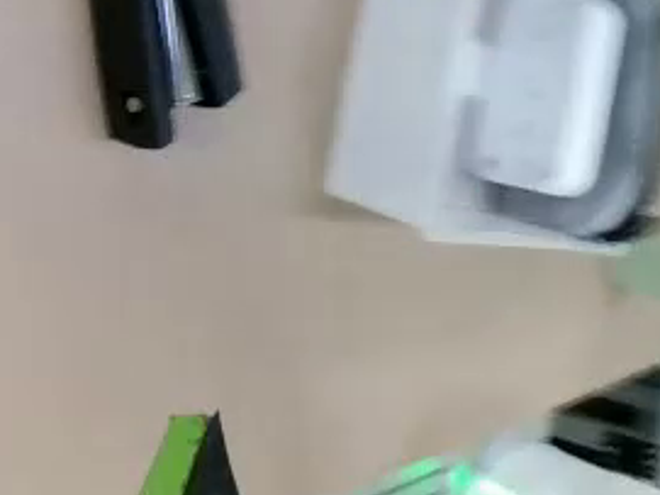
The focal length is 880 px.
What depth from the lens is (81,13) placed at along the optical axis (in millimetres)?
332

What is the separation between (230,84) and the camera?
36.6 centimetres

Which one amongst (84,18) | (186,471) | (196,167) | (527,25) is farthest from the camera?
(527,25)

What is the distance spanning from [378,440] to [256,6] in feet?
0.984

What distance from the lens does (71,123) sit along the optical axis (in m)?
0.341

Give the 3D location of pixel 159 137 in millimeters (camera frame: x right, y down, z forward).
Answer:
(-68, -42, 343)

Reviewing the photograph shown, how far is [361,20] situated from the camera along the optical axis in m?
0.463

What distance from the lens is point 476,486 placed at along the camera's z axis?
1003mm

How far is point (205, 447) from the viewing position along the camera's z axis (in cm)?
13.3

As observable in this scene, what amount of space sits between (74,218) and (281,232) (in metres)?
0.128

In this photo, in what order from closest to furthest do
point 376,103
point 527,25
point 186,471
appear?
point 186,471, point 376,103, point 527,25

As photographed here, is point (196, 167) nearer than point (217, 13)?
No

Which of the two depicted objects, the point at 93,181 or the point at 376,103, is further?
the point at 376,103

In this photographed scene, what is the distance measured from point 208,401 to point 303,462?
3.92 inches

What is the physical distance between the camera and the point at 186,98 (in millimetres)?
361

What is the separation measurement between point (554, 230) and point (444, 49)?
8.27 inches

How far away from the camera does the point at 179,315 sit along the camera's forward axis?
412mm

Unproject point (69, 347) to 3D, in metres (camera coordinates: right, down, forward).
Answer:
(-0.111, 0.044, 0.367)

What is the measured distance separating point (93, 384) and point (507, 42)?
347 millimetres

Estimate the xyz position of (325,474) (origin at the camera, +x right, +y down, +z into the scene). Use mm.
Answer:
(-4, 140, 536)

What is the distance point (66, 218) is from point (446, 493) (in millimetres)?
720

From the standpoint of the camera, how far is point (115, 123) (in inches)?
13.74

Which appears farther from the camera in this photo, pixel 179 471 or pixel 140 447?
pixel 140 447
